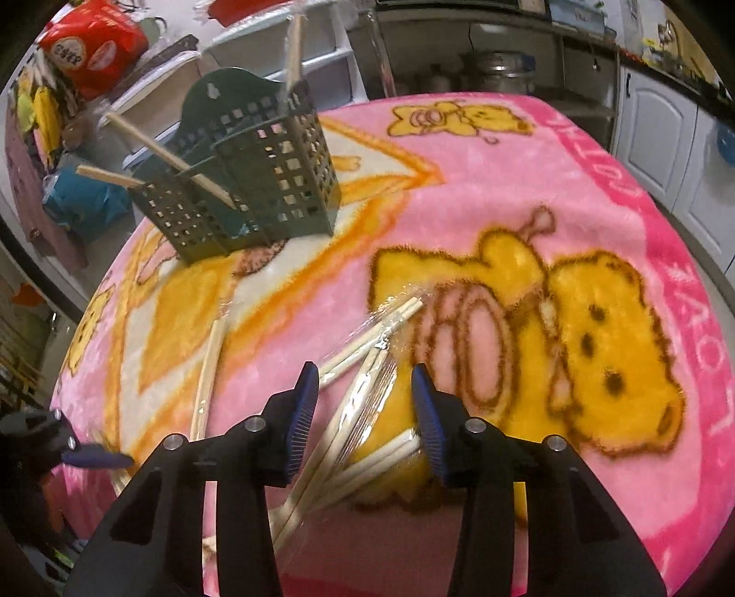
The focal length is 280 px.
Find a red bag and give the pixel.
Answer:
(96, 41)

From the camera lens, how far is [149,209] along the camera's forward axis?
7.73 inches

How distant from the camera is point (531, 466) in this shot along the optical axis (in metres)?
0.062

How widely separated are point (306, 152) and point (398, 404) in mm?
166

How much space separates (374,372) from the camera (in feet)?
0.449

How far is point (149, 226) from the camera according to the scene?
391 millimetres

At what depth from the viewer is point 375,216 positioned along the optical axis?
0.713 feet

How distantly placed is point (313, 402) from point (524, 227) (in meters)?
0.181

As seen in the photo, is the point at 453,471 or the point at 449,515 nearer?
the point at 453,471

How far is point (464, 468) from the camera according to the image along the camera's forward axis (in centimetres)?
6.5

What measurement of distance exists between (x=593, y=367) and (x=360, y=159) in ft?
0.984

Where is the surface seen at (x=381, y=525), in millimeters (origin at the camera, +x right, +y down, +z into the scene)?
(7, 102, 98)

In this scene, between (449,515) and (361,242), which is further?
(361,242)

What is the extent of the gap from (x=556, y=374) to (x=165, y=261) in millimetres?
397

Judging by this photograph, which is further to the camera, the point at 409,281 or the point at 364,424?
the point at 409,281

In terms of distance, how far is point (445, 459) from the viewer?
2.72 inches

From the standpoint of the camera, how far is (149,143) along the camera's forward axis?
143mm

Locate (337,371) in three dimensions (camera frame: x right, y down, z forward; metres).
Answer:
(-0.014, 0.037, 0.148)
